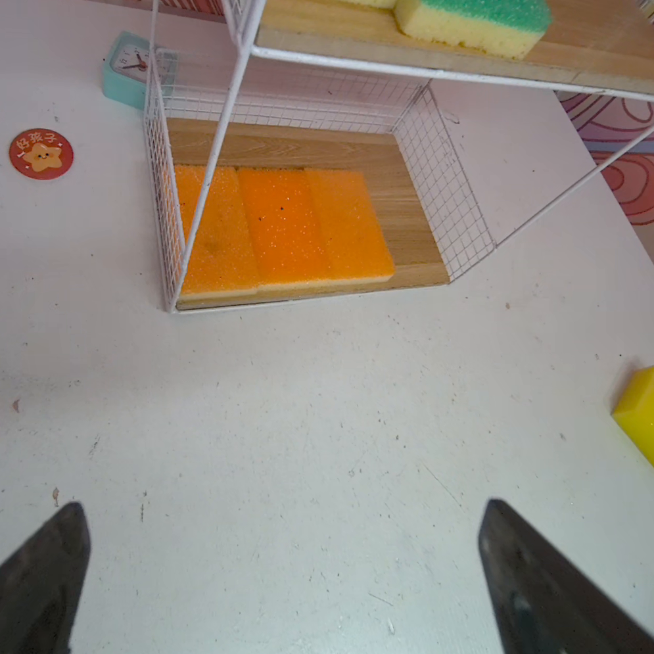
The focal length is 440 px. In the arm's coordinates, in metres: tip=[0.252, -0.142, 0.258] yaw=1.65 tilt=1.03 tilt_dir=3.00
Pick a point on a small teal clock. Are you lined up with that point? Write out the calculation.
Small teal clock: pixel (124, 70)
Where the gripper would land if lowered vertically: (152, 546)
Gap right in the image ~ -0.082 m
Gap up in the image ~ 0.374 m
Image right, in the arm's axes = (cos(yaw), sin(yaw)) = (cos(1.65), sin(1.65)) = (-0.079, 0.997)
Image up, in the arm's axes = (-sin(yaw), cos(yaw)) = (-0.997, -0.079)
Move = gap right * image right + gap up * image up = -0.082 * (-0.079, 0.997) + 0.374 * (-0.997, -0.079) = (-0.366, -0.111) m
New position = tip + move = (0.252, -0.142) + (-0.366, -0.111) = (-0.114, -0.253) m
Length of the move = sqrt((-0.366)**2 + (-0.111)**2) = 0.382 m
Lined up (within 0.02 m)? 0.382 >= 0.02, so no
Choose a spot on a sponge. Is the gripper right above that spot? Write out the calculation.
Sponge: pixel (470, 1)
Where the gripper would land if lowered vertically: (152, 546)
Gap right in the image ~ 0.075 m
Gap up in the image ~ 0.183 m
Image right, in the arm's axes = (cos(yaw), sin(yaw)) = (cos(1.65), sin(1.65)) = (-0.079, 0.997)
Image up, in the arm's axes = (-sin(yaw), cos(yaw)) = (-0.997, -0.079)
Move = gap right * image right + gap up * image up = 0.075 * (-0.079, 0.997) + 0.183 * (-0.997, -0.079) = (-0.188, 0.060) m
New position = tip + move = (0.252, -0.142) + (-0.188, 0.060) = (0.064, -0.082) m
Length of the move = sqrt((-0.188)**2 + 0.060**2) = 0.197 m
Lined up (within 0.02 m)? 0.197 >= 0.02, so no
